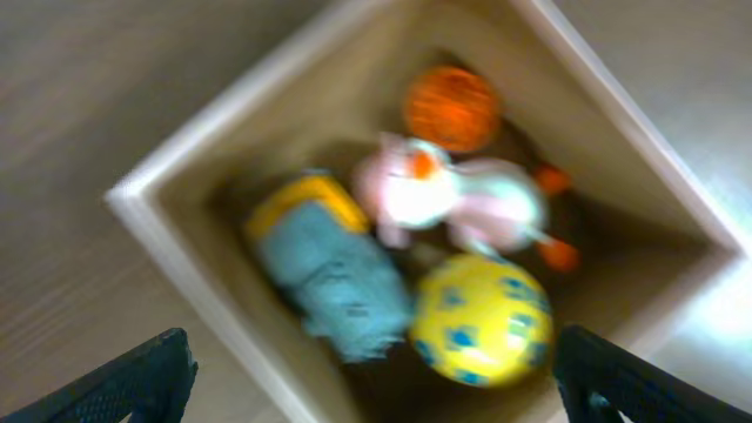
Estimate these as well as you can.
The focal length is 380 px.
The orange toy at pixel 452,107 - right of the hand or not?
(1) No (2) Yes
2
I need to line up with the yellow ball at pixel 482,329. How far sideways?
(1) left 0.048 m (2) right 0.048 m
2
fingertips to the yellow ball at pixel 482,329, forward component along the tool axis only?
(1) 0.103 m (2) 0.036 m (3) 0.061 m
3
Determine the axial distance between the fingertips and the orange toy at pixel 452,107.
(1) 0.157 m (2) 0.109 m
1
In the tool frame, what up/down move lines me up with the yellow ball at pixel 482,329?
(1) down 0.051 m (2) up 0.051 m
1
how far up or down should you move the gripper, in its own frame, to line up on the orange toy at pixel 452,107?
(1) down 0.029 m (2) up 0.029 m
2
